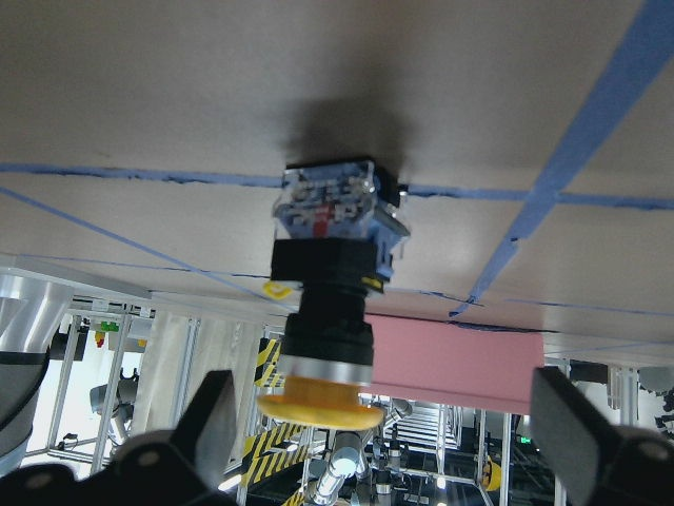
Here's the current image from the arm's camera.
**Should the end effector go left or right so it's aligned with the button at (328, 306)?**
Left

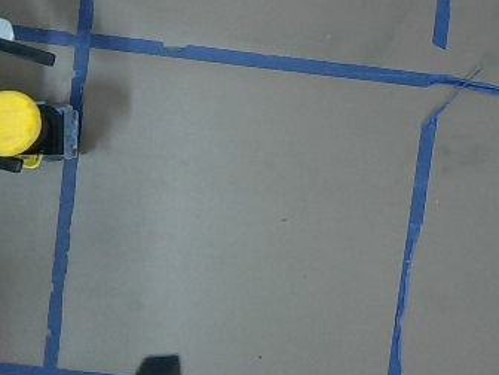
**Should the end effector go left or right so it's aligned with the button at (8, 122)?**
Left

